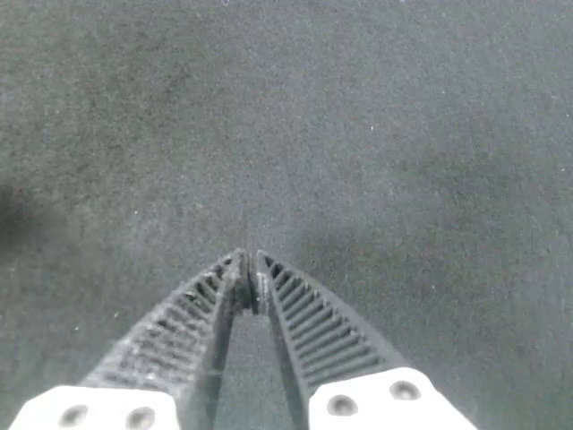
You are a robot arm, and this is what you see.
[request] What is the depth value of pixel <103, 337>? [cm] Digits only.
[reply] 16.0
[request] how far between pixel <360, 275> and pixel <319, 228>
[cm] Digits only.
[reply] 2.7
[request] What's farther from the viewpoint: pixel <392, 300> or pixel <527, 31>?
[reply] pixel <527, 31>
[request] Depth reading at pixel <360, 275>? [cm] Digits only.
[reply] 17.8
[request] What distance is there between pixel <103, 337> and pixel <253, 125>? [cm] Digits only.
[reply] 11.2
